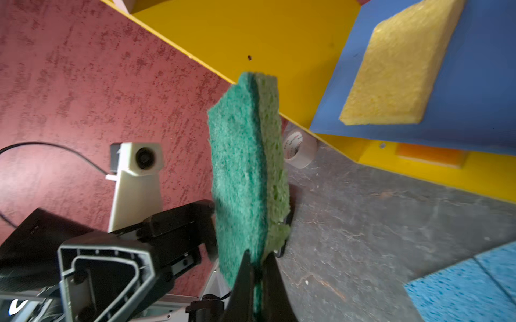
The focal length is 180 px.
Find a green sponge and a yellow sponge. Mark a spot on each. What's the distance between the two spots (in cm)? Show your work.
Green sponge: pixel (245, 172), depth ≈ 8.4 cm
Yellow sponge: pixel (396, 70), depth ≈ 17.4 cm
Gap across the image ≈ 16.5 cm
Depth gap = 17.4 − 8.4 = 9.0 cm
Distance = √(gap across the image² + depth gap²) = √(16.5² + 9.0²) = 18.8 cm
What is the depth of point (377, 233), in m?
0.28
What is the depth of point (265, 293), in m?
0.07
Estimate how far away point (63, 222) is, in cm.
18.9
